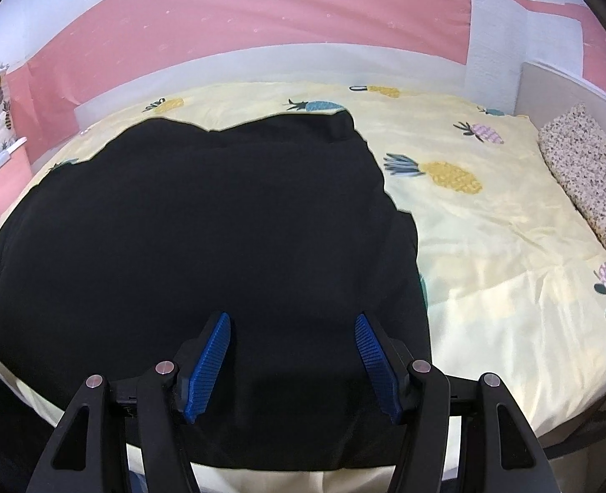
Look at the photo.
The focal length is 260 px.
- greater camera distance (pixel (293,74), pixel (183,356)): pixel (293,74)
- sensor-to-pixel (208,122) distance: 0.571 m
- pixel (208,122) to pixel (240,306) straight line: 0.597 m
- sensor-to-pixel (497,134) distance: 0.581 m
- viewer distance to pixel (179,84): 0.757 m
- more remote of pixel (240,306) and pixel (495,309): pixel (495,309)
